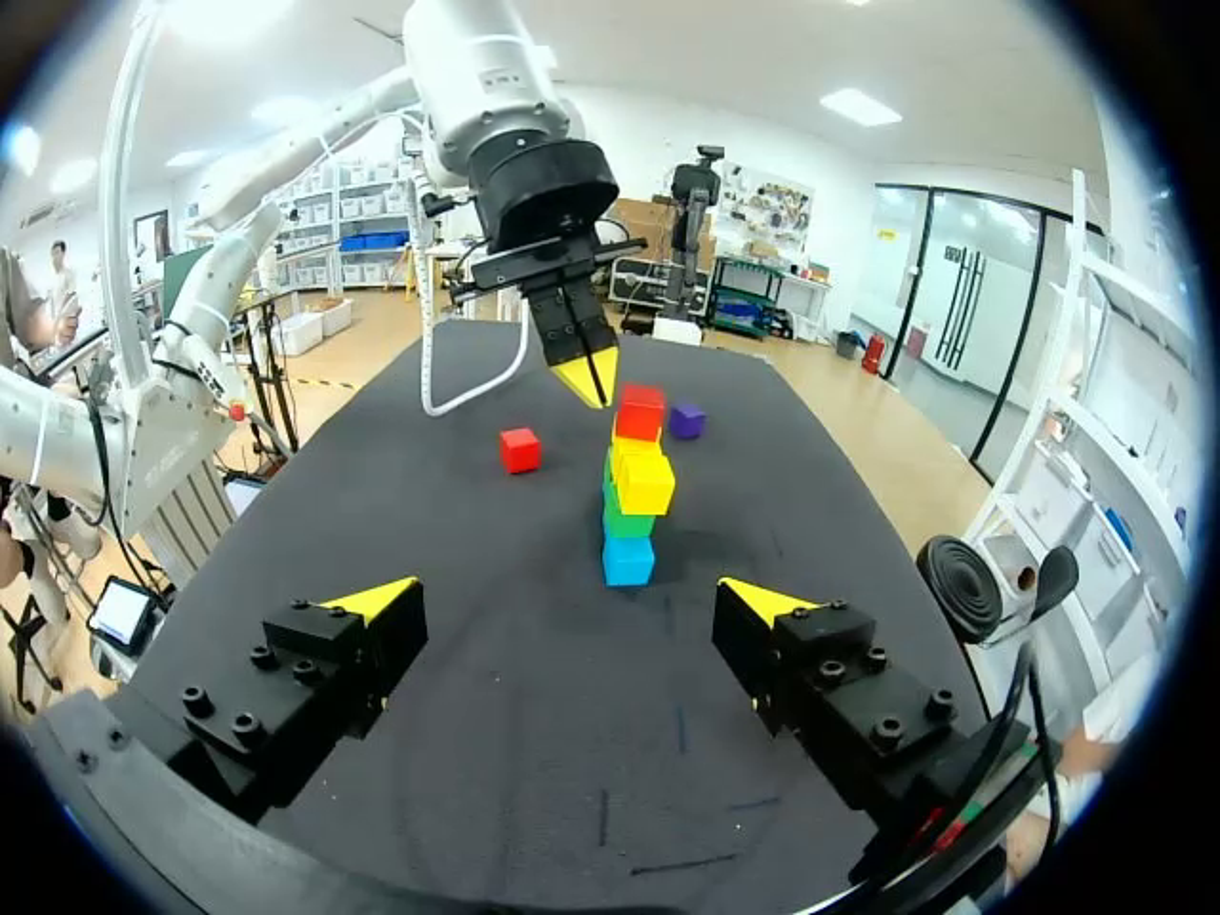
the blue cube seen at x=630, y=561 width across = 3.5 centimeters
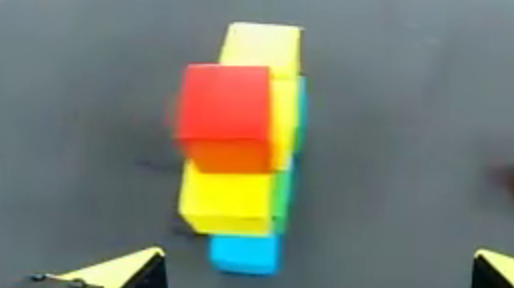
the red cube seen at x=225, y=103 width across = 3.1 centimeters
